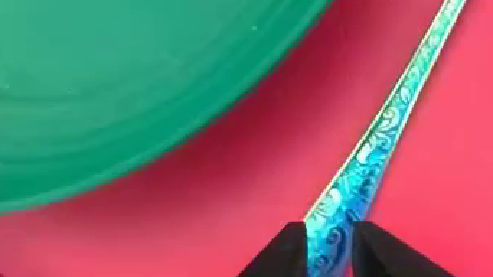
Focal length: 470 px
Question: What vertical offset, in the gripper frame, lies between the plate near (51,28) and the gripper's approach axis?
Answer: up 42 millimetres

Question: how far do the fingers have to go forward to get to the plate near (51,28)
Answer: 70 millimetres

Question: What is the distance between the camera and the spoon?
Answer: 133 millimetres

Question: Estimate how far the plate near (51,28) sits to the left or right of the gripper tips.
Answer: left 91 millimetres

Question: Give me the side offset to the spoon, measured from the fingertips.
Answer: right 8 millimetres

